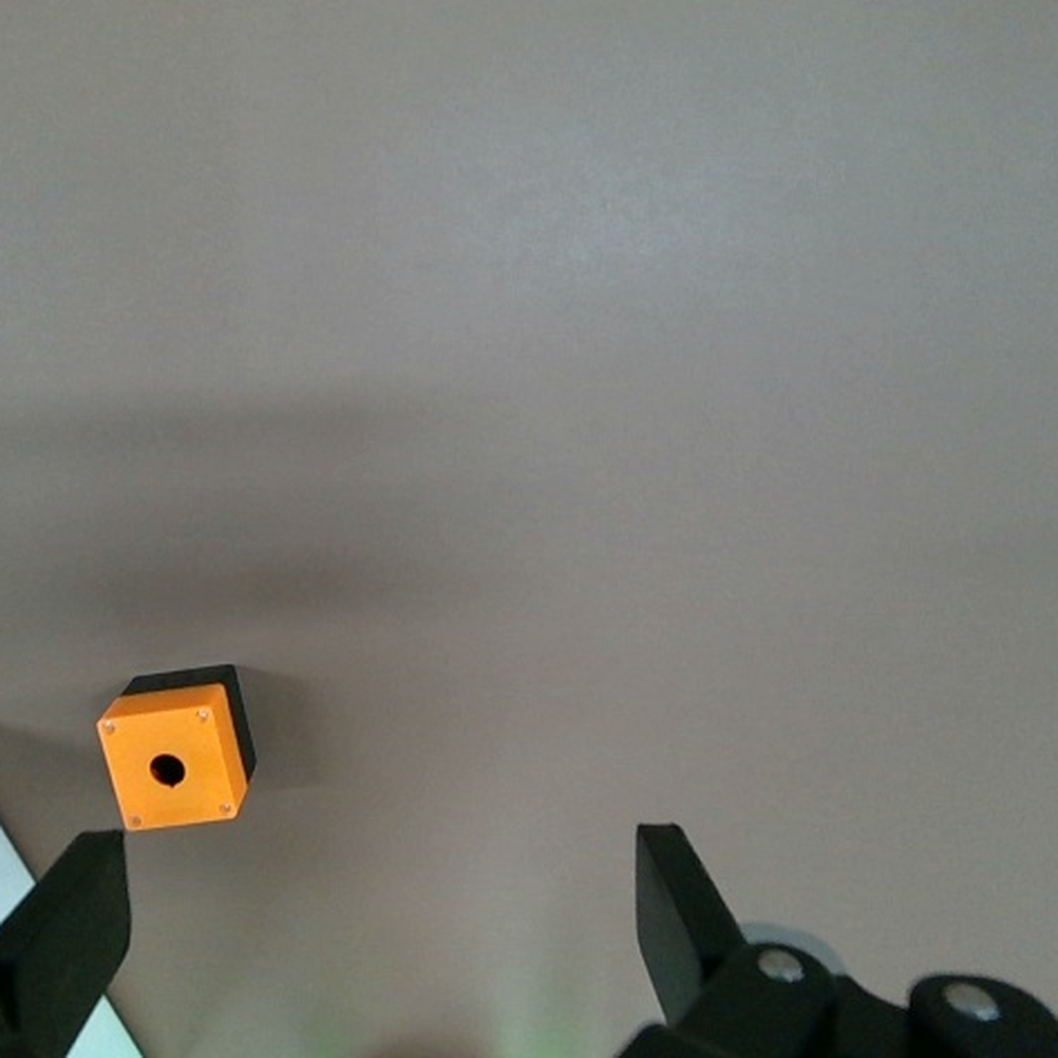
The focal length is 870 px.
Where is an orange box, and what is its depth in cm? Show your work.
Location: (177, 745)
Edge pixels: (167, 675), (187, 823)
Size in pixels = sqrt((187 - 167)^2 + (823 - 675)^2) = 149 px
True size ≈ 9.3 cm
Depth = focal length * true size / size in pixels = 870 * 9.3 / 149 = 54.3 cm
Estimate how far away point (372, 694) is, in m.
0.577
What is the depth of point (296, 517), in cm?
54.7
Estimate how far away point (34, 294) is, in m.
0.513
